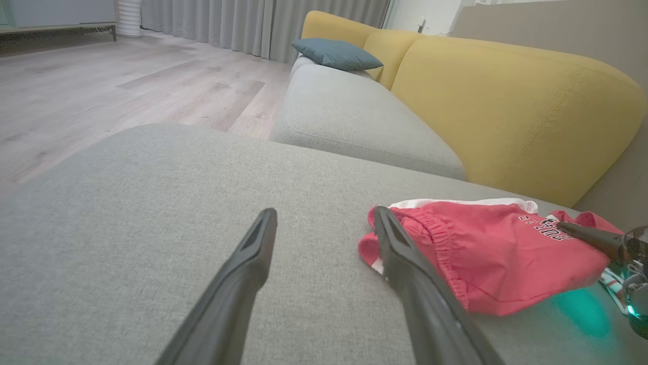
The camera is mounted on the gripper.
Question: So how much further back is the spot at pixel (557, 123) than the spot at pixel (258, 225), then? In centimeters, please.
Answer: Just about 47.0 centimetres.

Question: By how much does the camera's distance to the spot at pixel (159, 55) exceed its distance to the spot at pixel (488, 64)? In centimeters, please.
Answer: The spot at pixel (159, 55) is 141.8 centimetres farther back.

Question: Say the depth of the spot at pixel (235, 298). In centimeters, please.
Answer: About 6.5 centimetres.

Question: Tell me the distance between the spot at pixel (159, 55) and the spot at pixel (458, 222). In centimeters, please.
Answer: That's roughly 286.1 centimetres.

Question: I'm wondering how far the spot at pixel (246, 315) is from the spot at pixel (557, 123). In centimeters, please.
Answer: ~78.2 centimetres

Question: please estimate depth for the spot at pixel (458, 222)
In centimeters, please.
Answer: 24.0 centimetres or so.

